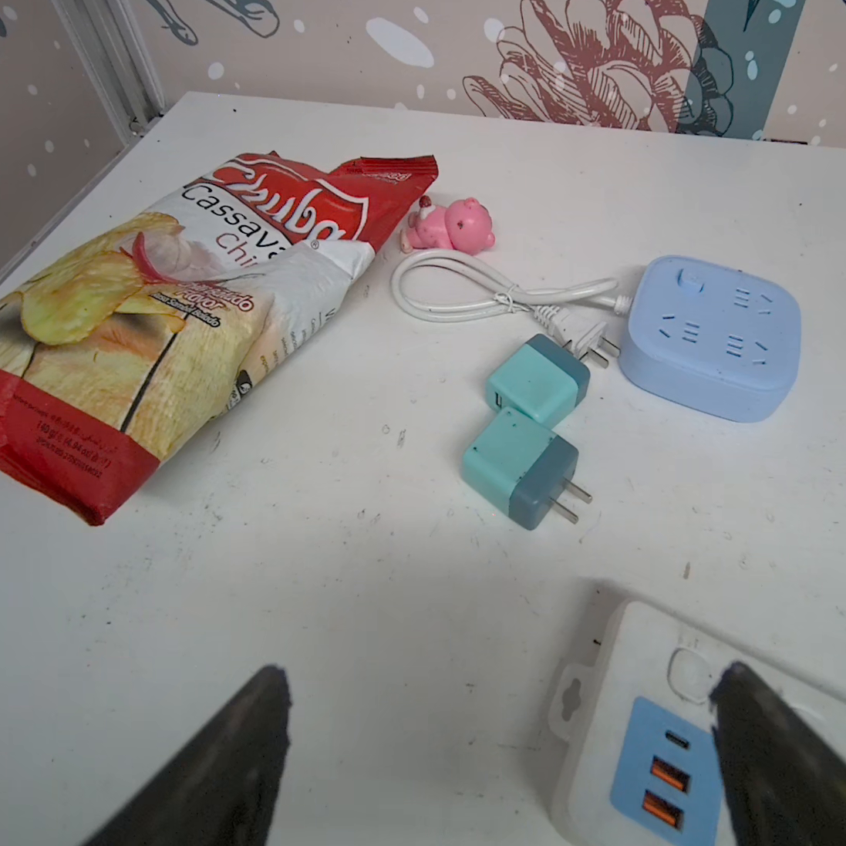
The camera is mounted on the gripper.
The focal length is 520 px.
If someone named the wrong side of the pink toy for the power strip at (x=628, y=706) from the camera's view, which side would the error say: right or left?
left
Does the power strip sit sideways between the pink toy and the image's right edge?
yes
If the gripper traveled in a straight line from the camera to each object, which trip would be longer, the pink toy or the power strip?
the pink toy
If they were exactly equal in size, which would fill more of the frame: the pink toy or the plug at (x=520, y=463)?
the plug
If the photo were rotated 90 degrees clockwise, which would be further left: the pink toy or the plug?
the plug
